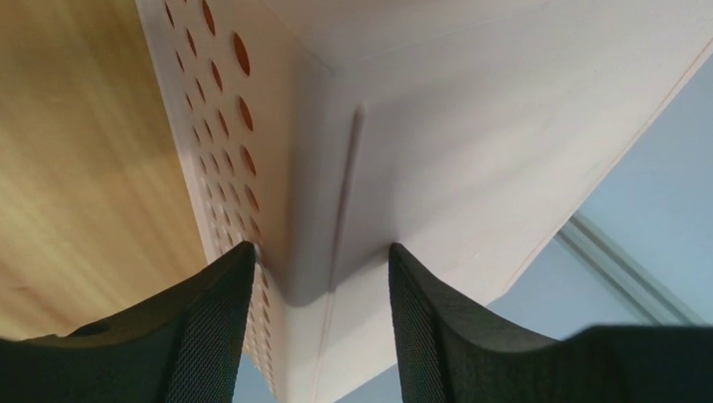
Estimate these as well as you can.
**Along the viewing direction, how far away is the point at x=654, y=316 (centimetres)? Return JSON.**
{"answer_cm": 43.8}

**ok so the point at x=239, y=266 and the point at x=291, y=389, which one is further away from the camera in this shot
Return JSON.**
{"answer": "point at x=291, y=389"}

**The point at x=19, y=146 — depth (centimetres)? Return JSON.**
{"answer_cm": 13.0}

